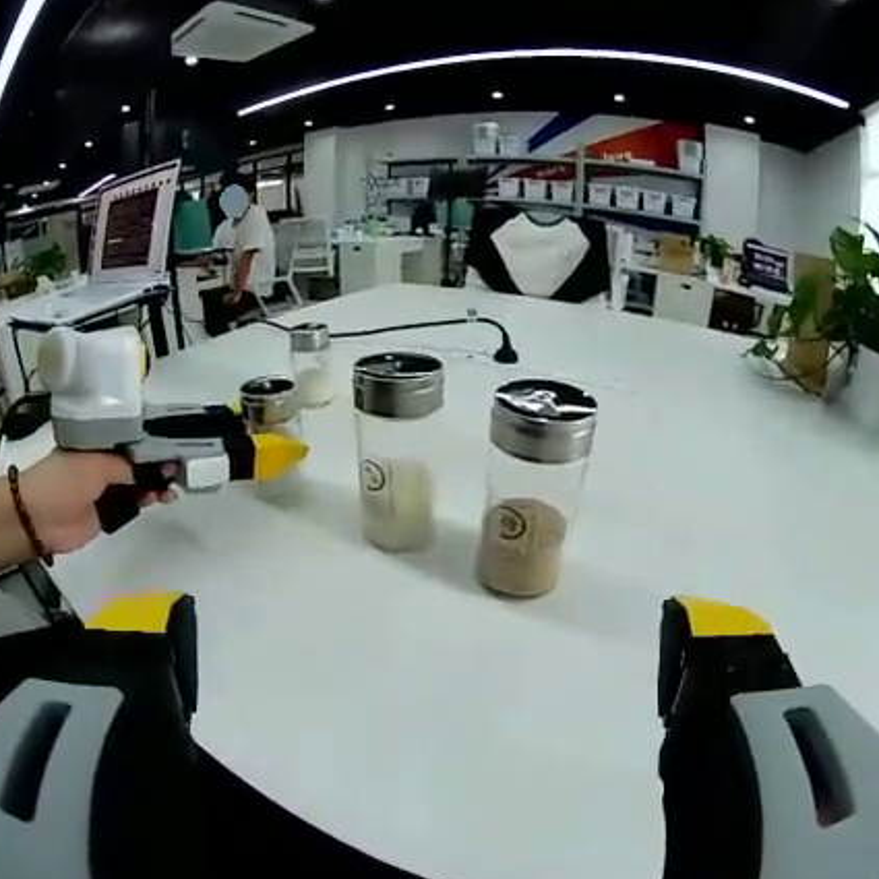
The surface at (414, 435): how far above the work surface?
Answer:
It's 0.087 m up.
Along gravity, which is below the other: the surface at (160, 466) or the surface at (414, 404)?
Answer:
It's the surface at (160, 466).
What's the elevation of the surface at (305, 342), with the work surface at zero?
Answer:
It's 0.075 m up.
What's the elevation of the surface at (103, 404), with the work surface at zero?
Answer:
It's 0.119 m up.
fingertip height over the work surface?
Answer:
The tips are 0.102 m up.
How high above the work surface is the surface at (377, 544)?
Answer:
Its height is 0.000 m.
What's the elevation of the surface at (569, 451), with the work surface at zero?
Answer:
It's 0.105 m up.
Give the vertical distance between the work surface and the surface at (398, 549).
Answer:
It's 0.000 m up.
